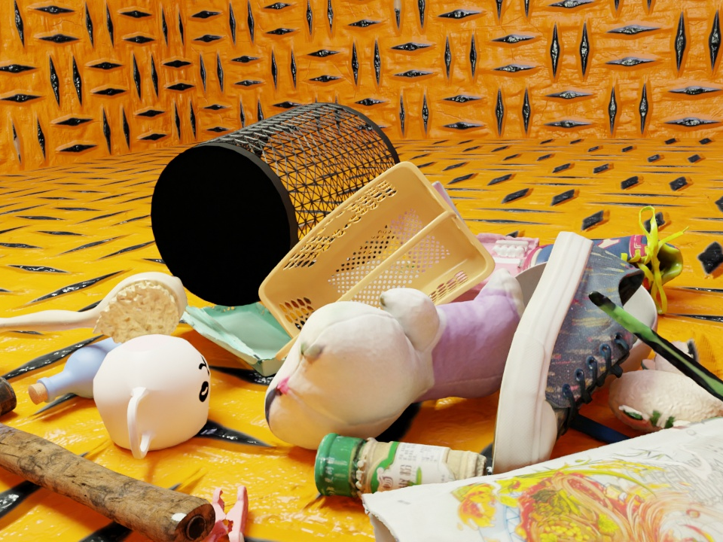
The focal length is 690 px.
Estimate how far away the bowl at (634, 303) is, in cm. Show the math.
Edges: (527, 268), (650, 354)
Actual span ≈ 13.3 cm
Span in the image = √((650 − 527)² + (354 − 268)²) = 150 px
Depth = focal length × actual span ÷ span in the image = 690 × 13.3 ÷ 150 = 61.2 cm
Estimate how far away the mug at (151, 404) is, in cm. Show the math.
Edges: (143, 335), (143, 457)
Actual span ≈ 9.6 cm
Span in the image = 457 − 335 = 122 px
Depth = focal length × actual span ÷ span in the image = 690 × 9.6 ÷ 122 = 54.3 cm
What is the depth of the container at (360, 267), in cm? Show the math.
Edges: (277, 354), (464, 221)
Actual span ≈ 20.2 cm
Span in the image = √((464 − 277)² + (354 − 221)²) = 229 px
Depth = focal length × actual span ÷ span in the image = 690 × 20.2 ÷ 229 = 60.9 cm
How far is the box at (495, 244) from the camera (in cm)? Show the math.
Edges: (437, 180), (460, 302)
Actual span ≈ 14.2 cm
Span in the image = √((460 − 437)² + (302 − 180)²) = 124 px
Depth = focal length × actual span ÷ span in the image = 690 × 14.2 ÷ 124 = 79.0 cm
